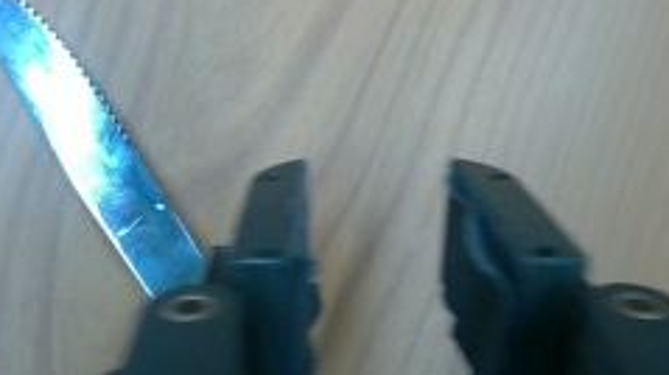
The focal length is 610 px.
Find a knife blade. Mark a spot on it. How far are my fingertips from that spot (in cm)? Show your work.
Where the fingertips would meet: at (390, 246), depth ≈ 11.2 cm
Knife blade: at (107, 172), depth ≈ 13.7 cm
Ahead = object depth - fingertip depth = 13.7 - 11.2 = 2.5 cm
Right of the fingertips ≈ -6.1 cm
Down from the fingertips ≈ -1.6 cm
Total distance = √(ahead² + right² + down²) = √(2.5² + (-6.1)² + (-1.6)²) = 6.8 cm
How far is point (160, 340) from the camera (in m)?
0.066
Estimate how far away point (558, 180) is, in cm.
15.1
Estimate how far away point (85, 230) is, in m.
0.137
